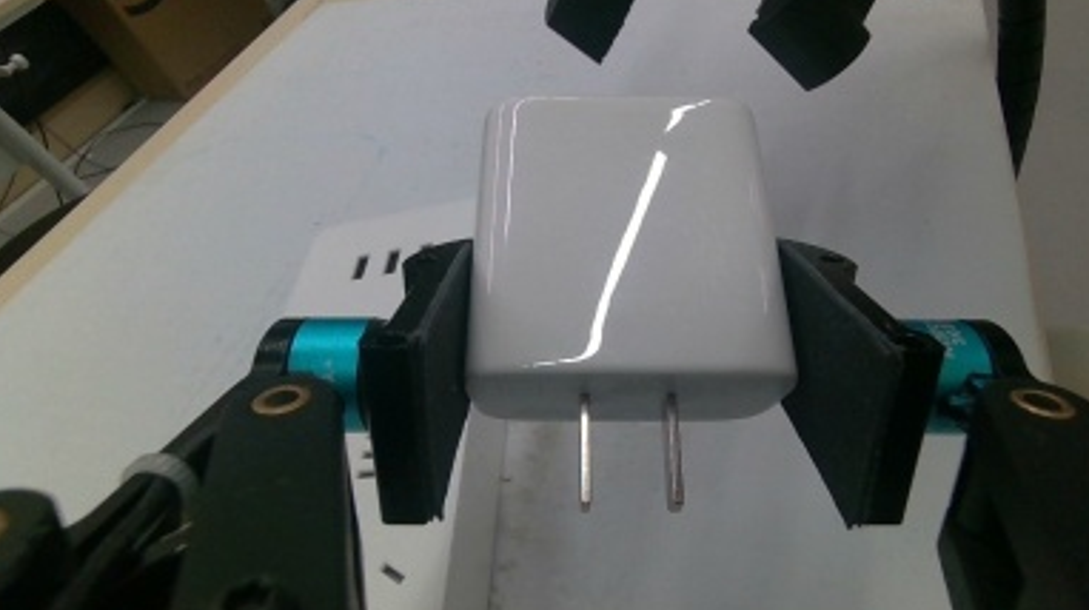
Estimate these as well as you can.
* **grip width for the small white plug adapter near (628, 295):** 4.7 centimetres.
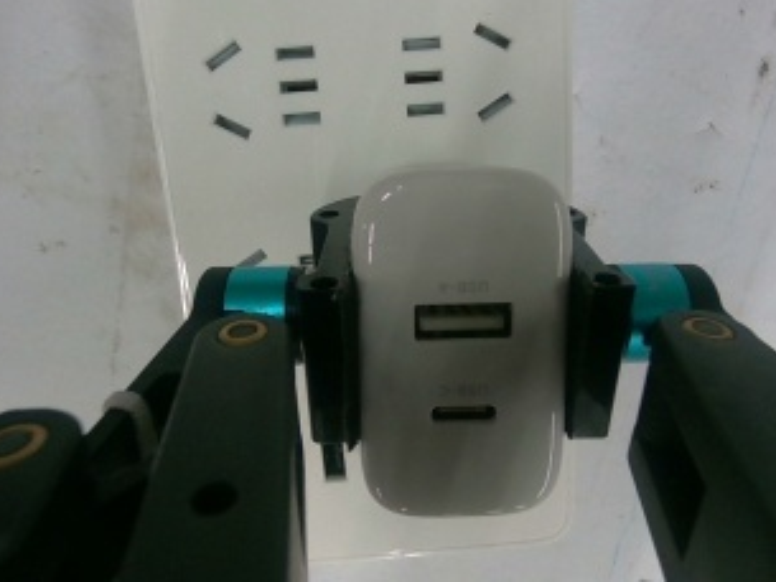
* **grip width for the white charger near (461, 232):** 3.1 centimetres.
